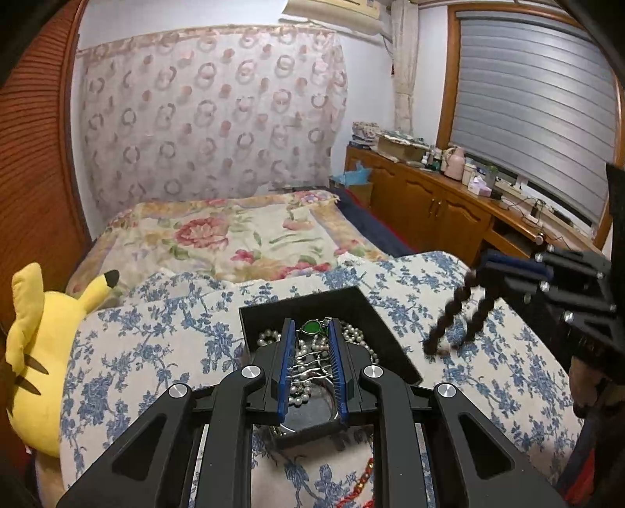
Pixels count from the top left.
Question: In the actual world, point x=349, y=244 is how far from point x=120, y=193?
a. 3.47 m b. 6.34 m c. 1.89 m
Answer: c

Question: If I'm looking through this camera, how far away is point x=120, y=193?
a. 1.47 m b. 0.71 m c. 1.02 m
Answer: a

Question: closest to cam between point x=262, y=383 and point x=135, y=374?
a. point x=262, y=383 b. point x=135, y=374
Answer: a

Question: How distant is point x=135, y=374 from point x=330, y=274?
a. 0.97 m b. 1.76 m c. 0.30 m d. 0.54 m
Answer: c

Question: Is point x=316, y=426 less than 0.2 m away from where the picture was taken?
a. Yes b. No
Answer: a

Question: Given point x=421, y=344 and point x=330, y=274, return the one farther from the camera.
a. point x=421, y=344 b. point x=330, y=274
Answer: b

Question: What distance is there between point x=262, y=383 and point x=316, y=426?
a. 0.02 m b. 0.04 m c. 0.01 m d. 0.09 m
Answer: d

